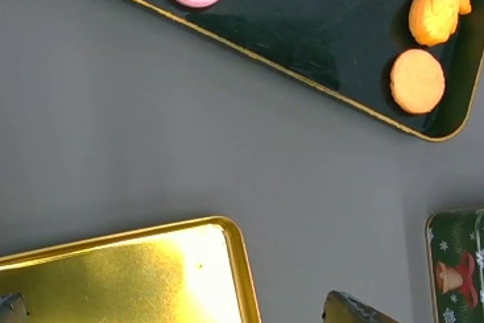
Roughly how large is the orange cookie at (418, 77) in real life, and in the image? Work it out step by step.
Actual size ≈ 4.4 cm
Opposite edges: (418, 49), (418, 114)
Size in pixels = 114 - 49 = 65 px
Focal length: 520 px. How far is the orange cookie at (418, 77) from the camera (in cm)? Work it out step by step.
Depth = focal length * actual size / size in pixels = 520 * 4.4 / 65 = 35.2 cm
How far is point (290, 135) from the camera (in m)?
0.332
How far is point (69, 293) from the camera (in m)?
0.291
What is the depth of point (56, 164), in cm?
29.0
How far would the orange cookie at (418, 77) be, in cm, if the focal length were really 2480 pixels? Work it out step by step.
Depth = focal length * actual size / size in pixels = 2480 * 4.4 / 65 = 167.9 cm
